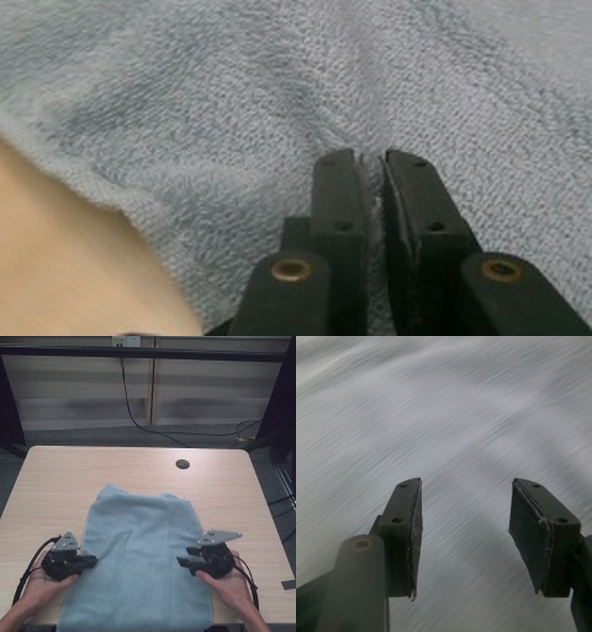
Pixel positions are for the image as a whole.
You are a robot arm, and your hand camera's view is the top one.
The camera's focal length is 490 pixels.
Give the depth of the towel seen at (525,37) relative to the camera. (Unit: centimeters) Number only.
16.8
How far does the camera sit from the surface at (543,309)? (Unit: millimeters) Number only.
62
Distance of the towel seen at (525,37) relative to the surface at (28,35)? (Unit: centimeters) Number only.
16.6
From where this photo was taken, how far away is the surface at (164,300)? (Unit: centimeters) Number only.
11.0
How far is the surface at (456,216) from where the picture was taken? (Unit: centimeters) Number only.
8.3
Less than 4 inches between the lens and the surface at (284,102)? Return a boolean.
false
